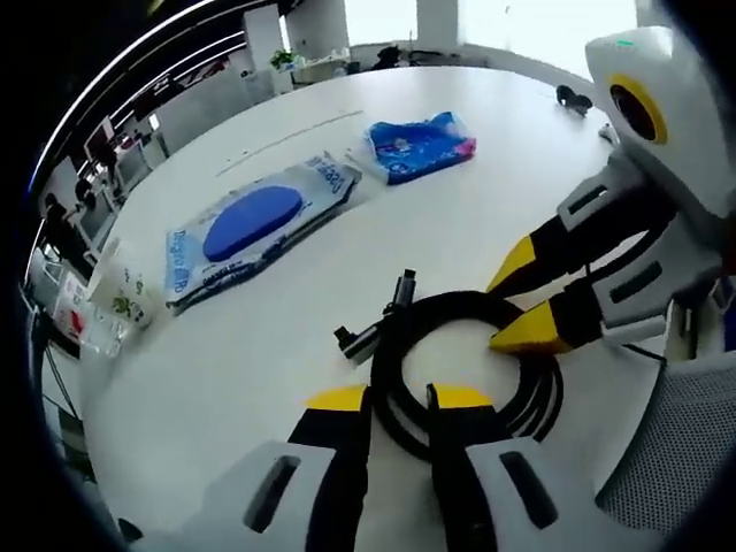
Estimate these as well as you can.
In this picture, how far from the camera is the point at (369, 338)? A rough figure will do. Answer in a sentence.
The image puts the point at (369, 338) at a depth of 13 centimetres.
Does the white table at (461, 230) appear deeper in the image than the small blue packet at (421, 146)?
no
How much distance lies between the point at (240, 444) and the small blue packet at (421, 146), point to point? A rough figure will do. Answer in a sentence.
From the point at (240, 444) to the small blue packet at (421, 146) it is 32 centimetres.
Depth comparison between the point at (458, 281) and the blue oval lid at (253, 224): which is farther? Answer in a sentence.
Measured from the camera, the farther of the point at (458, 281) and the blue oval lid at (253, 224) is the blue oval lid at (253, 224).
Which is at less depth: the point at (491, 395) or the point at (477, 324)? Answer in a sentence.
Of the two, the point at (491, 395) and the point at (477, 324), the one nearest the camera is the point at (491, 395).
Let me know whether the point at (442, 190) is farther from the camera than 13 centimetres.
yes
